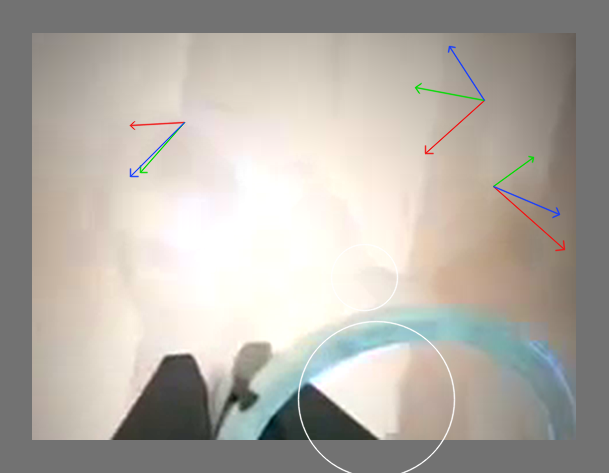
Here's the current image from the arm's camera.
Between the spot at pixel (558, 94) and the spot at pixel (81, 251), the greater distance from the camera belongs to the spot at pixel (558, 94).
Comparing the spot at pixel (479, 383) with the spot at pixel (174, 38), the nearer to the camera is the spot at pixel (174, 38).
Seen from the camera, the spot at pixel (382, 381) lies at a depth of 28.5 centimetres.
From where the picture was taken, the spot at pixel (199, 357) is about 25.9 centimetres away.
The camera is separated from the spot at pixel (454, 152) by 28.8 centimetres.
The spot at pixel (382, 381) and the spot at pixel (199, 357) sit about 7.0 centimetres from each other.
